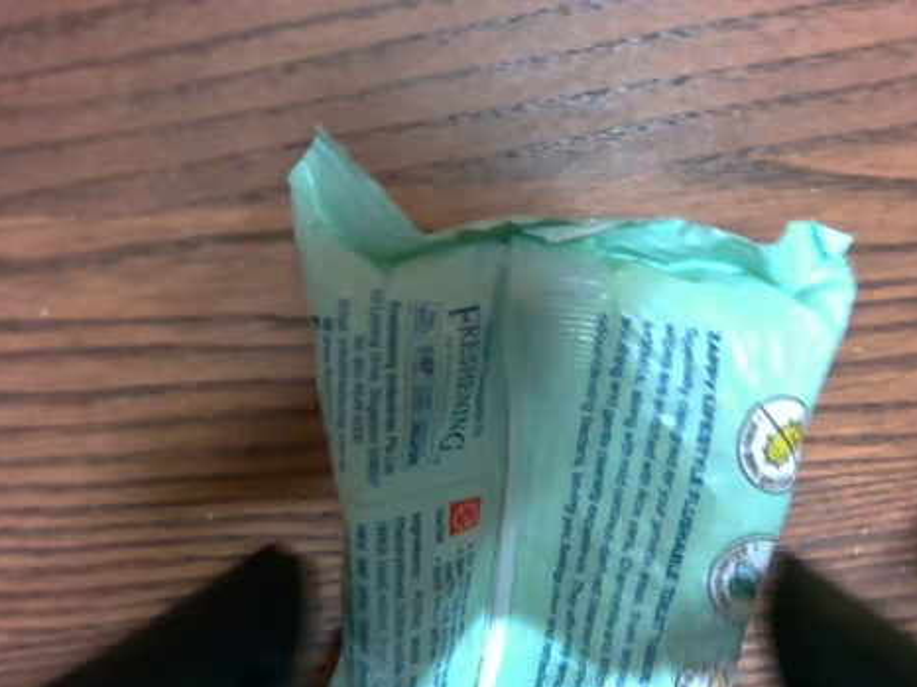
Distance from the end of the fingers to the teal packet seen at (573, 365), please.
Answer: 35 mm in a straight line.
